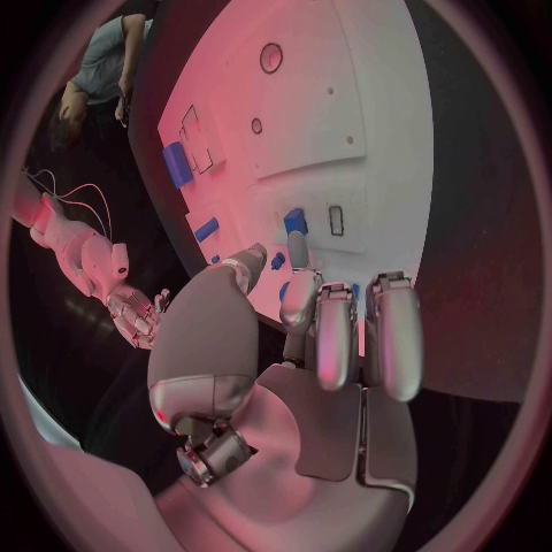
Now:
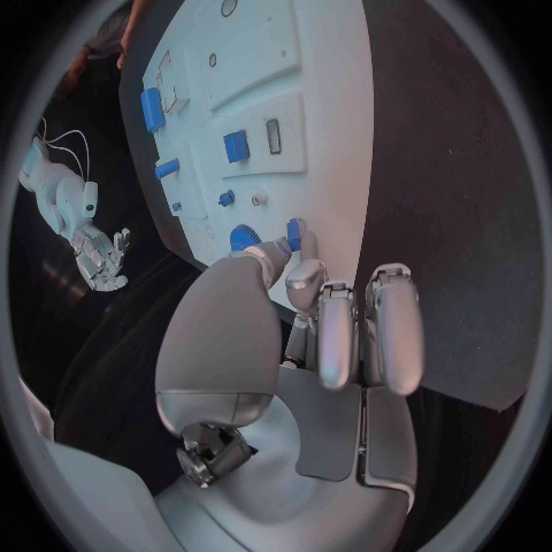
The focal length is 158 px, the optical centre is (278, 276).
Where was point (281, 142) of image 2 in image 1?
[343, 226]
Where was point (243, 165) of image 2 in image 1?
[299, 238]
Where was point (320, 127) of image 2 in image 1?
[382, 216]
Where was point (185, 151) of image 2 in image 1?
[224, 211]
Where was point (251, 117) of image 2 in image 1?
[311, 199]
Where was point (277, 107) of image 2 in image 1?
[341, 195]
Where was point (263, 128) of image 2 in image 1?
[325, 211]
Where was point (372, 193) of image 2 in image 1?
[420, 269]
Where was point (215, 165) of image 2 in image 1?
[264, 232]
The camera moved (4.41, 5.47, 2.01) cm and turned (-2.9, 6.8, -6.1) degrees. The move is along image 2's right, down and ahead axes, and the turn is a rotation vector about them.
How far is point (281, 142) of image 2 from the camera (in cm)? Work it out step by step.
Same point in image 1: (343, 226)
Lens distortion: too large to triangulate
Estimated depth ≈ 11.6 cm
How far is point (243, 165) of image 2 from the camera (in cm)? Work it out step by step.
Same point in image 1: (299, 238)
Lens distortion: too large to triangulate
Estimated depth ≈ 15.0 cm
